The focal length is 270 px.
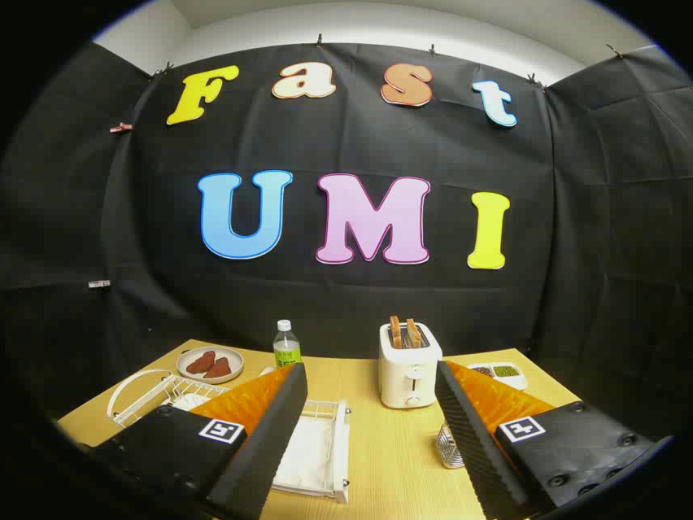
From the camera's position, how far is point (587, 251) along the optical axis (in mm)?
704

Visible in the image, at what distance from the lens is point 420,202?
80.0 cm

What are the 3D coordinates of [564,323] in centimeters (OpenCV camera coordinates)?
(84.7, 29.5, 75.9)

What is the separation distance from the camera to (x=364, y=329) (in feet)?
2.68

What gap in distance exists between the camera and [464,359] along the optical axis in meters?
0.71

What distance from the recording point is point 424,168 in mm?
799

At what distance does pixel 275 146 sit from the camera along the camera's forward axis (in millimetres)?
773

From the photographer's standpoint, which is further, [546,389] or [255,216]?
[255,216]

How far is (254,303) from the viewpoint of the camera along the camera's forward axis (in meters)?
0.81

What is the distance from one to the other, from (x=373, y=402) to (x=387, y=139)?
87.3cm

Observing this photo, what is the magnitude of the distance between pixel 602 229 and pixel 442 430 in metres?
0.97

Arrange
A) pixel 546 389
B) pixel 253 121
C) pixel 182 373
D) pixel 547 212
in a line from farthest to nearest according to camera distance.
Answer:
pixel 547 212 → pixel 253 121 → pixel 182 373 → pixel 546 389

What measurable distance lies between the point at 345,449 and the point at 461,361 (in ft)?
1.60

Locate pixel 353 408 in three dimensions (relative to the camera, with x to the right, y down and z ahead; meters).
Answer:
(0.005, 0.378, 0.505)

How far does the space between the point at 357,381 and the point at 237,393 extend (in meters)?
0.60

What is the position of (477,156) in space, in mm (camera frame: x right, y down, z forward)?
(462, -430, 806)

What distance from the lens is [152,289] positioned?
80.0 centimetres

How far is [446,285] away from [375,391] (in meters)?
0.46

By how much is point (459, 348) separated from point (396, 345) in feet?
1.52

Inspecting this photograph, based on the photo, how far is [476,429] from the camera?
69 millimetres

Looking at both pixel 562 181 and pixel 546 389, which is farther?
pixel 562 181

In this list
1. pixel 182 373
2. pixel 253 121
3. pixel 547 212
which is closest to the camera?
pixel 182 373
